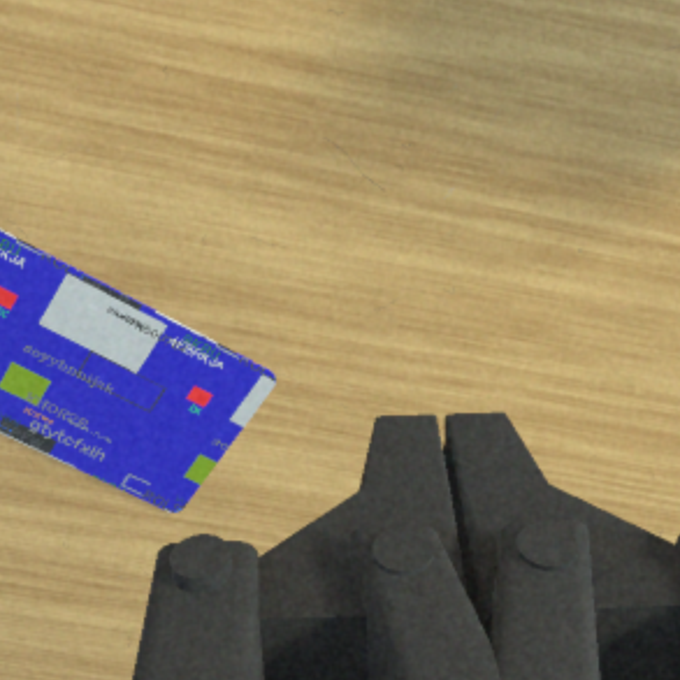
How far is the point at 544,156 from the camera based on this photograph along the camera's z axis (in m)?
0.204

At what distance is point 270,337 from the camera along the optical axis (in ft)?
0.758

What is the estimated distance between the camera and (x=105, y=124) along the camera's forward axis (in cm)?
20.2

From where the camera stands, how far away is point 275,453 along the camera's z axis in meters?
0.251

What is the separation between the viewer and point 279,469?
254 mm

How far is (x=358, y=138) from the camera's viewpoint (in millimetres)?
203
